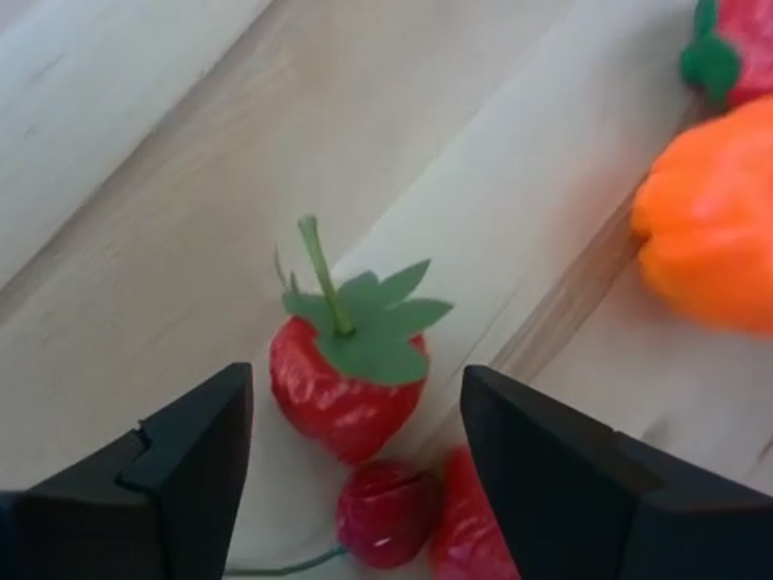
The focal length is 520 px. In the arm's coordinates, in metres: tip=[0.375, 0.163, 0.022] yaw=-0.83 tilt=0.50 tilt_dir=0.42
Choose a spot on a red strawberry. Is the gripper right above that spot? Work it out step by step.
Red strawberry: pixel (347, 384)
Spot straight below the gripper: (360, 386)
Error right in the picture ≈ -0.004 m
Error up in the picture ≈ 0.001 m
Picture right, in the arm's axes = (cos(yaw), sin(yaw)) = (cos(-0.83), sin(-0.83)) = (0.675, -0.738)
Picture up, in the arm's axes = (-sin(yaw), cos(yaw)) = (0.738, 0.675)
Move = error right * picture right + error up * picture up = -0.004 * (0.675, -0.738) + 0.001 * (0.738, 0.675) = (-0.002, 0.004) m
Target = tip + move = (0.375, 0.163) + (-0.002, 0.004) = (0.373, 0.167) m
Length of the move = sqrt((-0.002)^2 + 0.004^2) = 0.004 m
Lined up (within 0.02 m)? 0.004 < 0.02, so yes
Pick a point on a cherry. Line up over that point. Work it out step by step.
Cherry: pixel (380, 514)
Spot straight below the gripper: (360, 386)
Error right in the picture ≈ 0.003 m
Error up in the picture ≈ -0.025 m
Picture right, in the arm's axes = (cos(yaw), sin(yaw)) = (cos(-0.83), sin(-0.83)) = (0.675, -0.738)
Picture up, in the arm's axes = (-sin(yaw), cos(yaw)) = (0.738, 0.675)
Move = error right * picture right + error up * picture up = 0.003 * (0.675, -0.738) + (-0.025) * (0.738, 0.675) = (-0.016, -0.019) m
Target = tip + move = (0.375, 0.163) + (-0.016, -0.019) = (0.359, 0.144) m
Length of the move = sqrt((-0.016)^2 + (-0.019)^2) = 0.025 m
Lined up before moving (within 0.02 m)? 0.025 >= 0.02, so no
